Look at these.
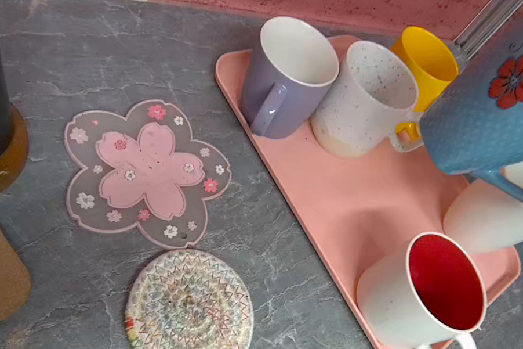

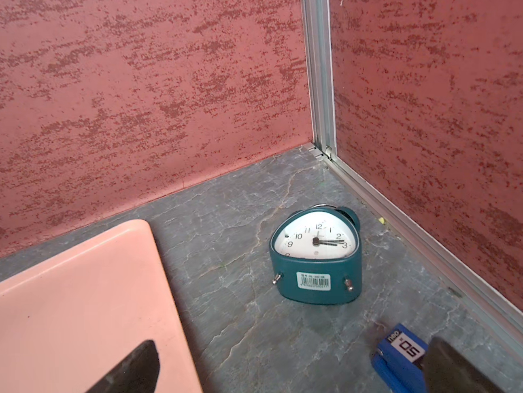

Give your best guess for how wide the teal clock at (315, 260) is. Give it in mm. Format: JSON {"answer_mm": 80}
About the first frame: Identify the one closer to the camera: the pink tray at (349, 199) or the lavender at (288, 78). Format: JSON {"answer": "lavender"}
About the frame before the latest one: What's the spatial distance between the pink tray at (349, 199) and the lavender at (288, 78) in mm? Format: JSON {"answer_mm": 151}
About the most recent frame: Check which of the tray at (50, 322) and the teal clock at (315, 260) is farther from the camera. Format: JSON {"answer": "tray"}
